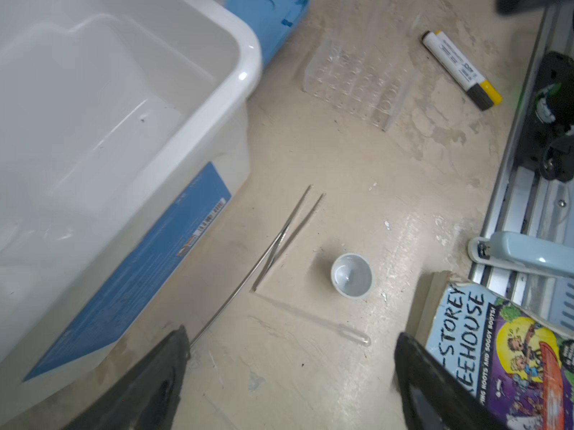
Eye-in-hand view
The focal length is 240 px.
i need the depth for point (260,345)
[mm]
271
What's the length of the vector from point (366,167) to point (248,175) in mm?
156
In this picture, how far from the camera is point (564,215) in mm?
303
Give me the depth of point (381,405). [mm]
258
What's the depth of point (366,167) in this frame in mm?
320
